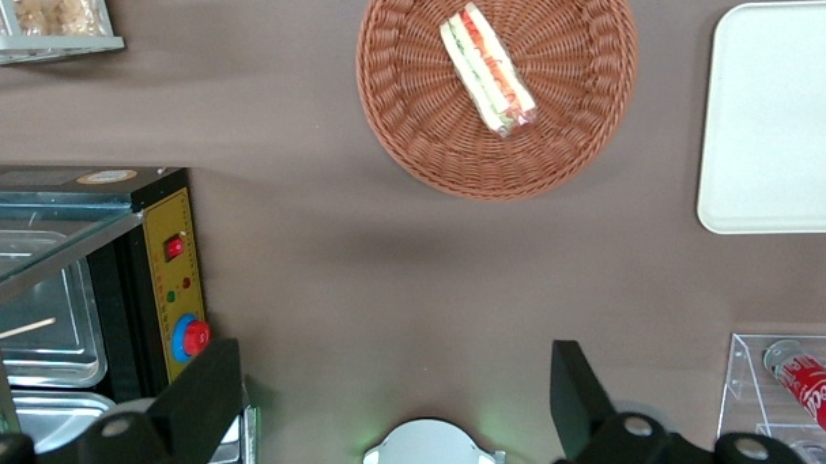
fingertips to the sandwich at pixel <489, 70> ... 39 centimeters
